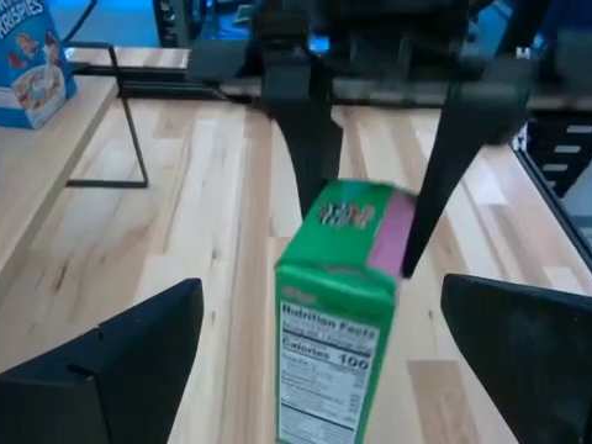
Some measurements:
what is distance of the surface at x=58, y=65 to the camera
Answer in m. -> It's roughly 0.340 m from the lens.
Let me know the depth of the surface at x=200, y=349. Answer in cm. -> Maybe 36.7 cm.
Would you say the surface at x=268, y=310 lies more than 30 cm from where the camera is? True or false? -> True
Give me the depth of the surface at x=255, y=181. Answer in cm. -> 53.6 cm or so.
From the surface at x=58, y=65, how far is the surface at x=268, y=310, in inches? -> I get 11.6 in.
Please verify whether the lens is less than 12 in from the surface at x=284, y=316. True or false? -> True
